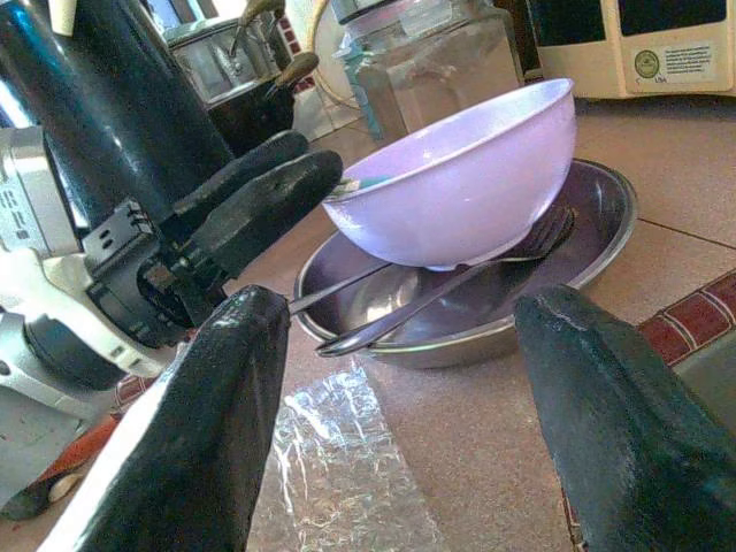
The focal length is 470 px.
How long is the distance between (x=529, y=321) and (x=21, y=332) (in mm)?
186

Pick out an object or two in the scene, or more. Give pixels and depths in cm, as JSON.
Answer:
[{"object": "fork", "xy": [506, 259], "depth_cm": 23.8}]

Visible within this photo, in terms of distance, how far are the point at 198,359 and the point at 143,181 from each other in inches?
14.28

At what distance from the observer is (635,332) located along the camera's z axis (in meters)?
0.072

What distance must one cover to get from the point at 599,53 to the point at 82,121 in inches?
15.74

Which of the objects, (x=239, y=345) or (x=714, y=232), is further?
(x=714, y=232)

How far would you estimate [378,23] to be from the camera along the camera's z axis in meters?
0.358

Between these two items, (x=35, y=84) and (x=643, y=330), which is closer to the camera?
(x=643, y=330)

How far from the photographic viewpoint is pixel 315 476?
18.5 centimetres

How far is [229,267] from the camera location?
0.191 m

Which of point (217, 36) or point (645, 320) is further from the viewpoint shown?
point (217, 36)

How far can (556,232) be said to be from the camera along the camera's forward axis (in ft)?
0.828

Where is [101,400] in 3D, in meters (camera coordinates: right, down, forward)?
(-0.114, 0.057, 0.198)

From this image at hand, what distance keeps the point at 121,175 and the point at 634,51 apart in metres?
0.398

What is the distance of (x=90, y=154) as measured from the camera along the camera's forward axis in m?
0.370

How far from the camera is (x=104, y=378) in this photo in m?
0.190

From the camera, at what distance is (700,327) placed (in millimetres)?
179

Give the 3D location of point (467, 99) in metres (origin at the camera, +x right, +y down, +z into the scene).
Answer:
(0.081, -0.137, 0.368)
